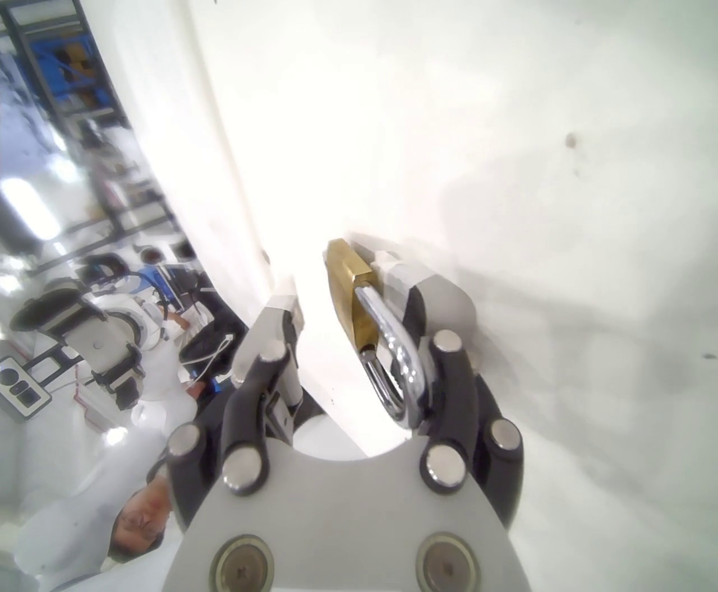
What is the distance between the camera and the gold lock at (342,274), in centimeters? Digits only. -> 10
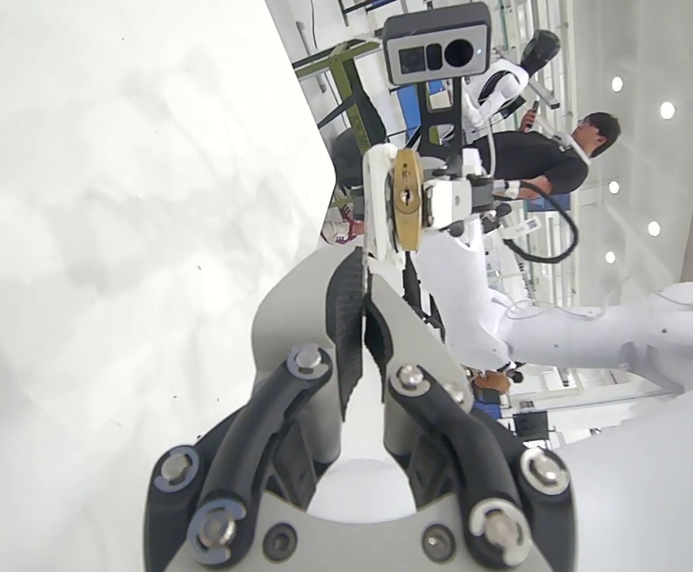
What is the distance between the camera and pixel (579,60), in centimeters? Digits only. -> 435
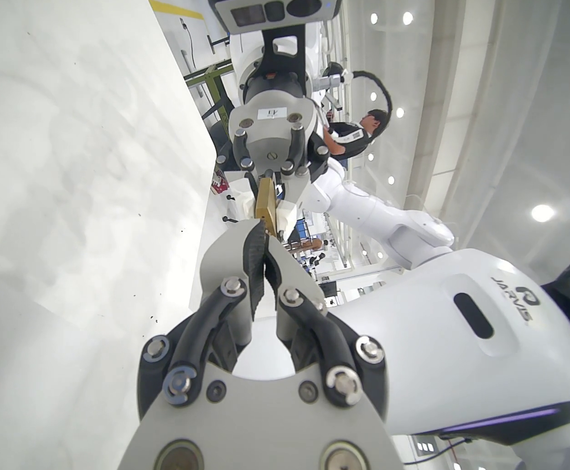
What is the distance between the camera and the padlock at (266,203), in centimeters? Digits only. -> 13
